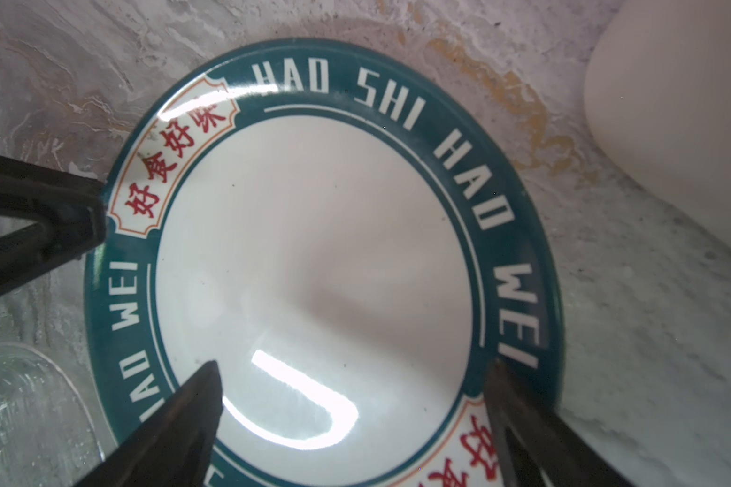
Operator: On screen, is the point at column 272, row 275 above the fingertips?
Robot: yes
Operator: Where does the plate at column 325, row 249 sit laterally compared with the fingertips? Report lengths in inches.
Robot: left: 0.4 inches
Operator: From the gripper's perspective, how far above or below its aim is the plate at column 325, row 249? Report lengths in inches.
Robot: up: 0.7 inches
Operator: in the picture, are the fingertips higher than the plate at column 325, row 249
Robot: no
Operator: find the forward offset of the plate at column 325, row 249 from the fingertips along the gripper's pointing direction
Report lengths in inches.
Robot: 1.5 inches
